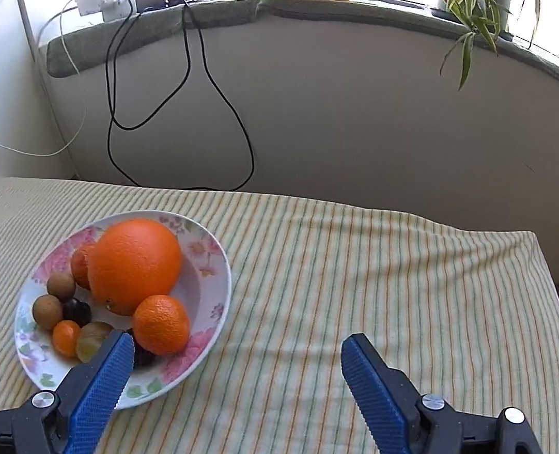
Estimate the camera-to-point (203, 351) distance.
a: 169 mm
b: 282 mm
a
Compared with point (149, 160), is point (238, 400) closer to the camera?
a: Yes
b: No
a
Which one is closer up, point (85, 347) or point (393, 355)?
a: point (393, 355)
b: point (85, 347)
b
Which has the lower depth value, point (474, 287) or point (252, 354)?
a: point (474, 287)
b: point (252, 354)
b
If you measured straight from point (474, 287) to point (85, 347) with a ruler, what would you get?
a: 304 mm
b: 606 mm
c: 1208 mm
a
